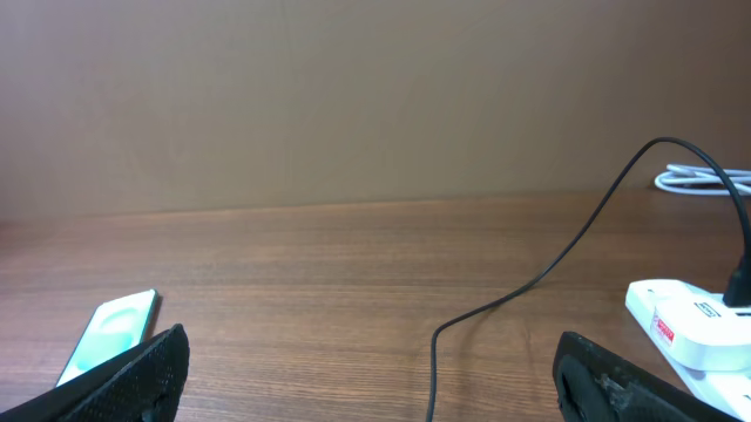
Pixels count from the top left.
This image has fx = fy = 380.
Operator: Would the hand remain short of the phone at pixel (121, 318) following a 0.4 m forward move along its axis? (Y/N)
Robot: N.
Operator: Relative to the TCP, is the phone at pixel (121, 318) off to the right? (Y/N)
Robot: N.
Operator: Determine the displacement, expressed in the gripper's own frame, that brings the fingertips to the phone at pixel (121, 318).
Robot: 0.280 m left, 0.212 m down, 0.257 m forward.
